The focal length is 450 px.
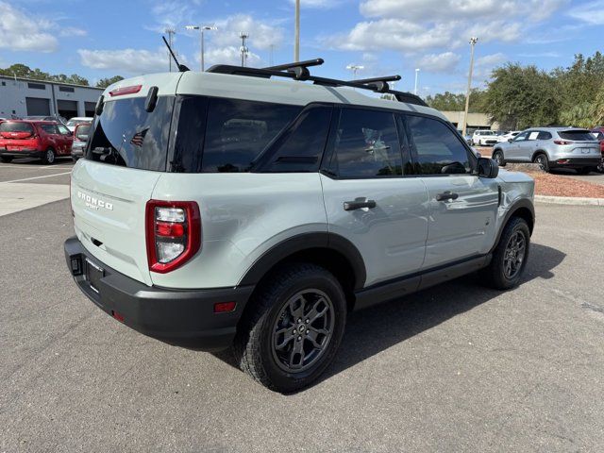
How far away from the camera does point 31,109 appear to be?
61.2 meters

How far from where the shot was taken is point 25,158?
59.2 ft

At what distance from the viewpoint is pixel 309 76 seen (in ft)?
10.1

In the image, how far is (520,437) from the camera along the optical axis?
2.50 metres

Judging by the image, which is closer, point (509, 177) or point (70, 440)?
point (70, 440)

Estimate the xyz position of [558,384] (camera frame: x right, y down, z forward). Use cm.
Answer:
(174, 107, 303)

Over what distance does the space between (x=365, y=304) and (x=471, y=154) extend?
1.89 metres

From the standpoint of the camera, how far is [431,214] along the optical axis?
3555 millimetres

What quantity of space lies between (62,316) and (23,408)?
1322mm

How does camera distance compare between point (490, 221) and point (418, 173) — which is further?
point (490, 221)

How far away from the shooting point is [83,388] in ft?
9.27

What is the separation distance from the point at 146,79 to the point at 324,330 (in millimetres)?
1955

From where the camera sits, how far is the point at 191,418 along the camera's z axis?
8.47ft

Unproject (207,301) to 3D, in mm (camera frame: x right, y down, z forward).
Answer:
(-507, 401, 2387)

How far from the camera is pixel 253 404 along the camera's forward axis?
2.73m

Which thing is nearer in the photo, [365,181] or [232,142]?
[232,142]

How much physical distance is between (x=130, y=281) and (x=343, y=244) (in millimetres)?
1307

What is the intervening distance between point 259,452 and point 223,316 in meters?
0.73

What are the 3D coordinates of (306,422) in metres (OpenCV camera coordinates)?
(0.02, 1.14, 2.59)

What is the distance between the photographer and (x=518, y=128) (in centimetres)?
5381

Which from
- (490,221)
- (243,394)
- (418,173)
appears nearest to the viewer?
(243,394)

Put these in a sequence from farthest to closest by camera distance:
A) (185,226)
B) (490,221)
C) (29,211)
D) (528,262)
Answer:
(29,211), (528,262), (490,221), (185,226)

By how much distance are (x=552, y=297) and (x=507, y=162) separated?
1570 centimetres
